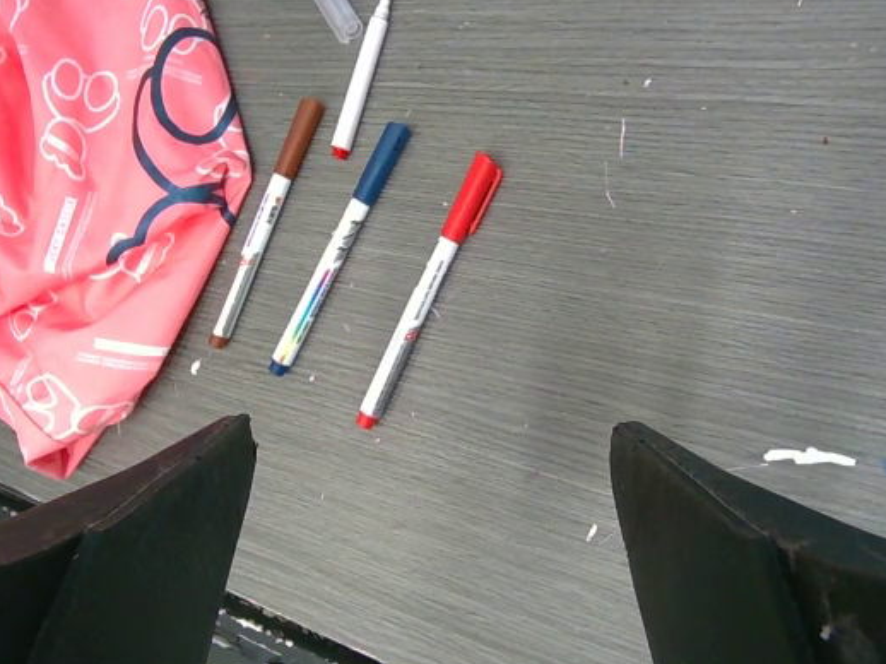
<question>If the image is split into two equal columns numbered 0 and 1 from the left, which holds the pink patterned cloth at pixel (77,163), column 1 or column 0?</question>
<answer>column 0</answer>
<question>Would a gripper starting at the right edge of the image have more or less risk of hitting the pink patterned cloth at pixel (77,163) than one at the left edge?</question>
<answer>less</answer>
